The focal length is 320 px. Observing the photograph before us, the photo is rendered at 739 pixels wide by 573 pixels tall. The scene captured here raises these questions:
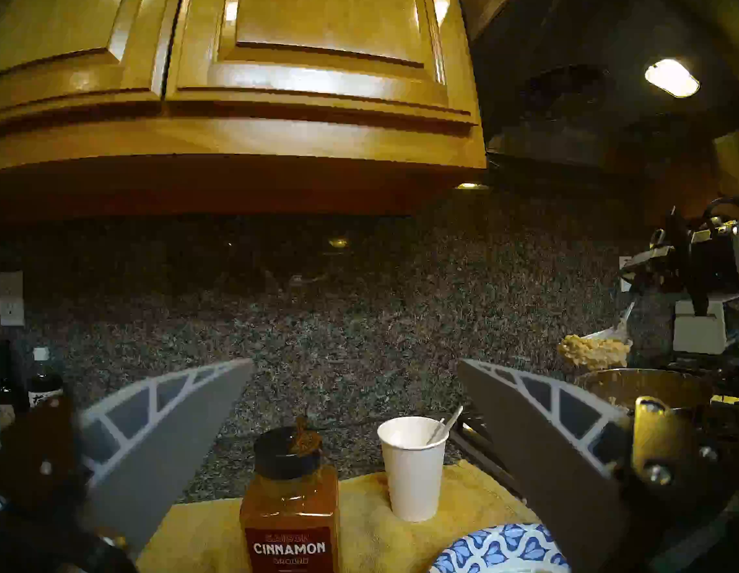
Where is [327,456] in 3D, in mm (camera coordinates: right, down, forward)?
(-71, 301, 541)

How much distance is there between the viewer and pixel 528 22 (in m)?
0.394

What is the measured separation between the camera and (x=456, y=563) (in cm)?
25.3

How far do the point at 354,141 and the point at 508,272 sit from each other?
1.858 feet

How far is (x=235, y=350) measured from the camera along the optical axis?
1.987 ft

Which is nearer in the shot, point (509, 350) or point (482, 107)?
point (482, 107)

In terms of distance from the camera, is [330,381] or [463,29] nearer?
[463,29]

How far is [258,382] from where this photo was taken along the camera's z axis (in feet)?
2.022

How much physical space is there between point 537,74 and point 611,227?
2.088ft

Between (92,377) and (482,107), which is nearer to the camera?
(92,377)

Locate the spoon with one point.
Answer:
(447,425)

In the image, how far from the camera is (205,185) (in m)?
0.452

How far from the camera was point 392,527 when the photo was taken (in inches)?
13.75

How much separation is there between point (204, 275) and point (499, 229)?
2.282ft

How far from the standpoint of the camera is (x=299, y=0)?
0.357 meters

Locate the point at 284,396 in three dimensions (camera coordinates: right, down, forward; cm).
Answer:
(-17.1, 22.7, 63.0)

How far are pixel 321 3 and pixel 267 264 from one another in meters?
0.452

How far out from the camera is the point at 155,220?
566 millimetres
